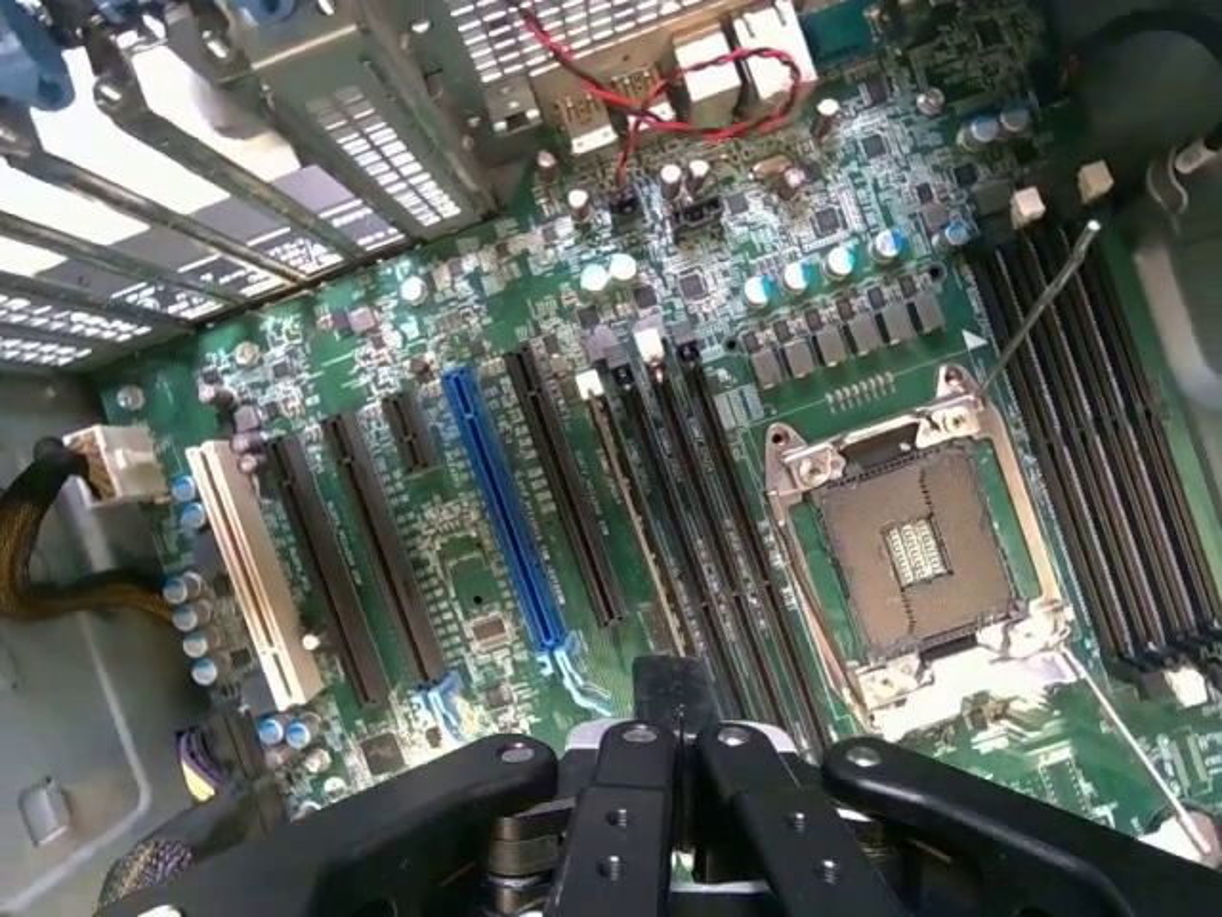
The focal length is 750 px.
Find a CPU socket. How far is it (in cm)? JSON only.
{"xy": [919, 556], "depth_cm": 23.2}
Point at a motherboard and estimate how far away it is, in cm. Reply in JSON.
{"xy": [478, 574], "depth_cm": 24.0}
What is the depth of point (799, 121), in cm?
23.0
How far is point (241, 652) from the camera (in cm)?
24.3
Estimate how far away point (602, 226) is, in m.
0.234
